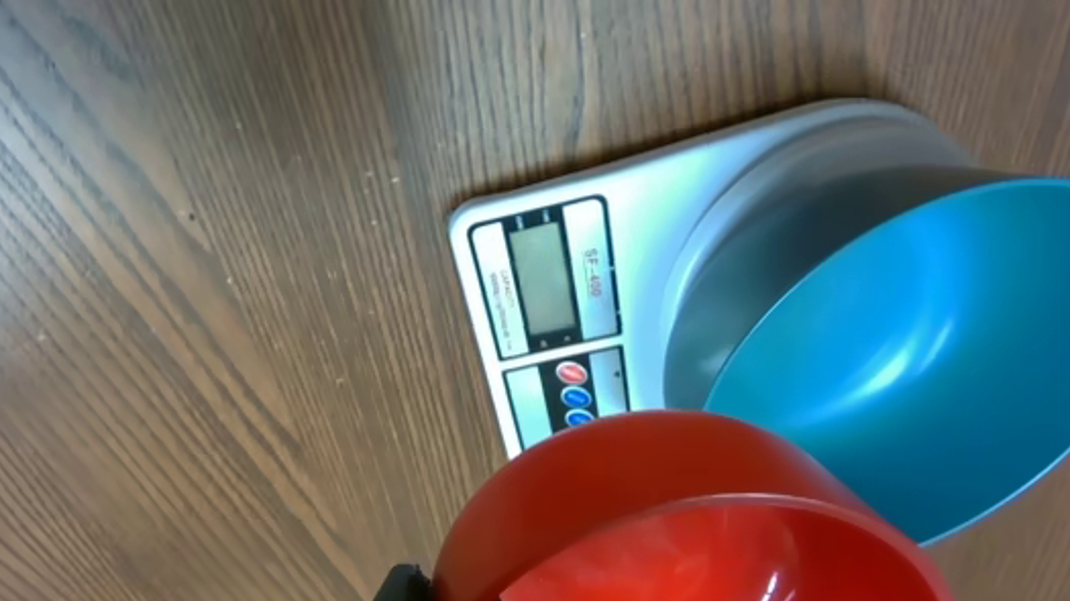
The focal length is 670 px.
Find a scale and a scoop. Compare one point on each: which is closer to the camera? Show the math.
Scale: at (559, 288), depth: about 28.0 cm
Scoop: at (712, 571), depth: about 10.8 cm
Depths: 10.8 < 28.0
Closer: scoop
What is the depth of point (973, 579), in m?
0.511
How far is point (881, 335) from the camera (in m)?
0.291
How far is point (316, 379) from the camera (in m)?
0.309
